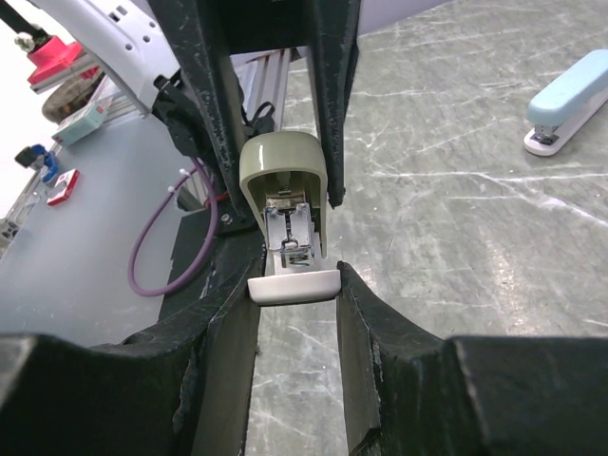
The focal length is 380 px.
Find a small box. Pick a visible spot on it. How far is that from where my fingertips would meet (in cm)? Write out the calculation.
Where the fingertips would meet: at (297, 272), depth: about 14.9 cm
Small box: at (85, 121), depth: about 73.2 cm
Ahead = object depth - fingertip depth = 73.2 - 14.9 = 58.3 cm
Right of the fingertips: about -43.9 cm
Down from the fingertips: about -22.5 cm
Straight-line distance = sqrt(ahead^2 + right^2 + down^2) = sqrt(58.3^2 + (-43.9)^2 + (-22.5)^2) = 76.4 cm
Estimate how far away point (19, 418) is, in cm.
3.2
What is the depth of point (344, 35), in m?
0.12
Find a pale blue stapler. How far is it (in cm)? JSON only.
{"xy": [566, 104], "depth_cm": 29.3}
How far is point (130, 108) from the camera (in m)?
0.77
